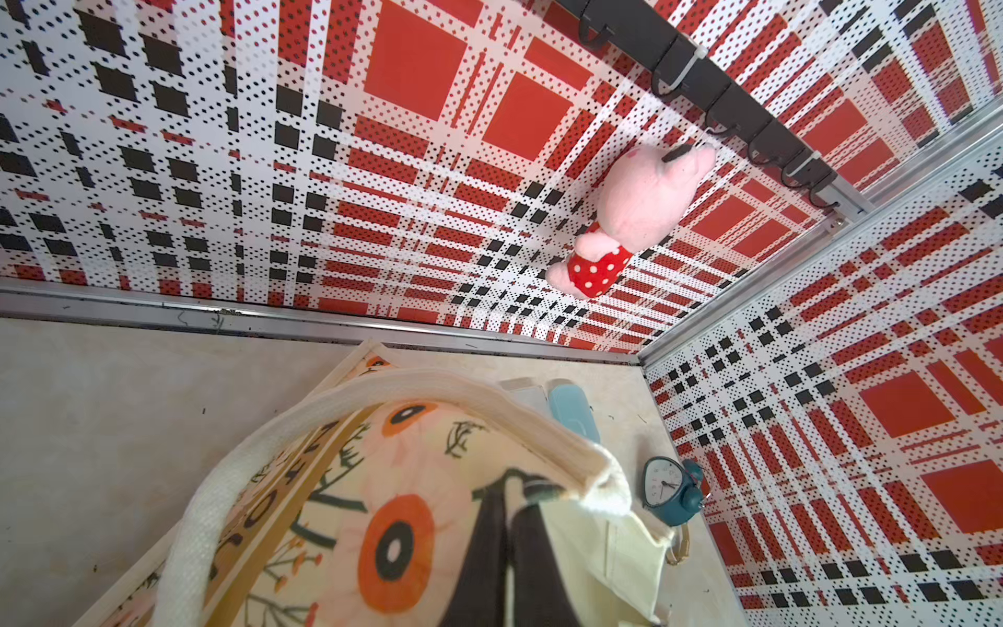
Can I get the width of the teal alarm clock at (670, 479), in mm? Return JSON.
=> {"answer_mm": 92}
Please tell me the depth of the teal alarm clock at (670, 479) as seen from the camera. Answer in mm. Return JSON.
=> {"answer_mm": 579}
